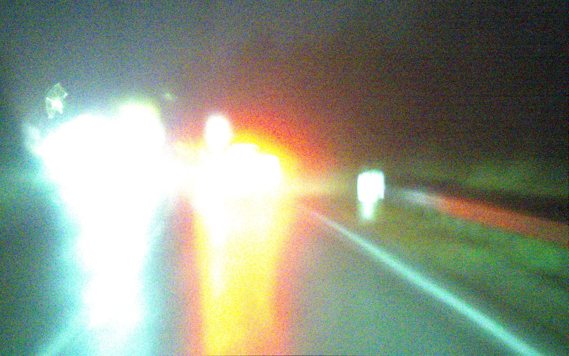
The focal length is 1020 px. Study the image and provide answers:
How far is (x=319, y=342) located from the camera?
27.6 feet

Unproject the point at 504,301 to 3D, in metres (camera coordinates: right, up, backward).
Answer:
(2.48, -1.41, -11.34)

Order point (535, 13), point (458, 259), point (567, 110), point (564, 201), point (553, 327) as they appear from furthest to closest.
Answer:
1. point (535, 13)
2. point (567, 110)
3. point (564, 201)
4. point (458, 259)
5. point (553, 327)

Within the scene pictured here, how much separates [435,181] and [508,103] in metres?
5.48

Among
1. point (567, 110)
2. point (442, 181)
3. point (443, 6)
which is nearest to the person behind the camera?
point (567, 110)

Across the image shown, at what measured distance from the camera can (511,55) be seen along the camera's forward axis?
3189 centimetres

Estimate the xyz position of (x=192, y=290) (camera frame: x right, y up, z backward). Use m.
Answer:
(-1.00, -1.28, -11.24)

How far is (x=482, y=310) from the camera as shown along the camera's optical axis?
32.2ft

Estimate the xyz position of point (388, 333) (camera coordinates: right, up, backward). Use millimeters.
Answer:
(919, -1371, -8788)

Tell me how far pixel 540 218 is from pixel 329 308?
37.2 feet

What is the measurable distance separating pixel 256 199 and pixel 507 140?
774 centimetres

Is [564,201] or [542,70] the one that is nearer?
[564,201]

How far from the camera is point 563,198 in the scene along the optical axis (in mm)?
22407

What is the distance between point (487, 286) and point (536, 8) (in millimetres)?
16022

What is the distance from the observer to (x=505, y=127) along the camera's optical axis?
32.2 metres

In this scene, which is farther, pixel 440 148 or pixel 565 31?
pixel 440 148

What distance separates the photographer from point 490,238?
1893 cm

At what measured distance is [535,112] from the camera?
92.8ft

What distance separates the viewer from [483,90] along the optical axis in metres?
32.3

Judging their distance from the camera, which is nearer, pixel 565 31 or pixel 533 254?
pixel 533 254

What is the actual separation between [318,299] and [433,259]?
16.9 feet

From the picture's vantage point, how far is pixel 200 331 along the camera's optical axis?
8.89 m

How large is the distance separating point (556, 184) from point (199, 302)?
15683 millimetres
